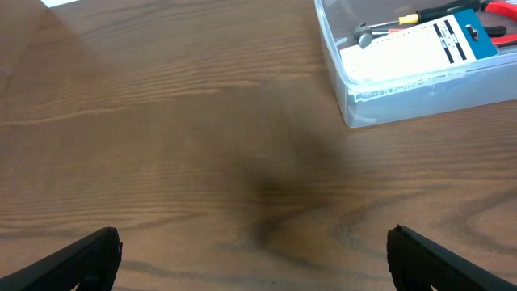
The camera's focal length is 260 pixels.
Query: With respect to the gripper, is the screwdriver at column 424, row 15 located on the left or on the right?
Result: Right.
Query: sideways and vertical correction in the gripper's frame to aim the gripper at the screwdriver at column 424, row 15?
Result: Right 22.8 cm; up 7.5 cm.
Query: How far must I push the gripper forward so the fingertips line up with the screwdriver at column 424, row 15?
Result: 33.4 cm.
